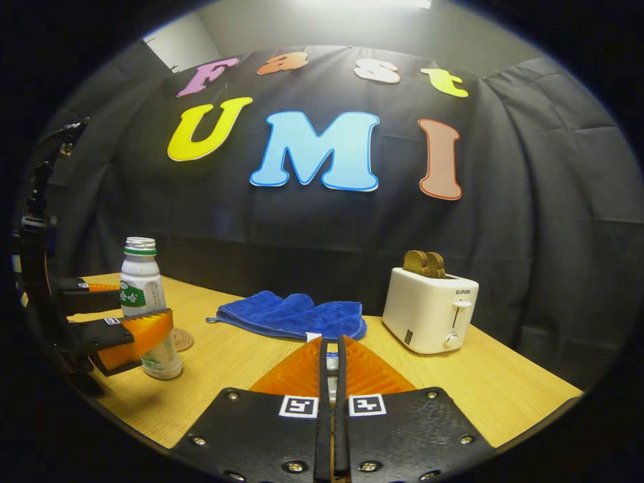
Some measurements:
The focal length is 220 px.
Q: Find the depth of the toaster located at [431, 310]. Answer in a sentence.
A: Its depth is about 30.7 centimeters.
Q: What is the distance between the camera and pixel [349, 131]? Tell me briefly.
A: Somewhere near 56.1 centimeters.
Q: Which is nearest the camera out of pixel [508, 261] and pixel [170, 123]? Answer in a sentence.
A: Pixel [508, 261] is nearer the lens.
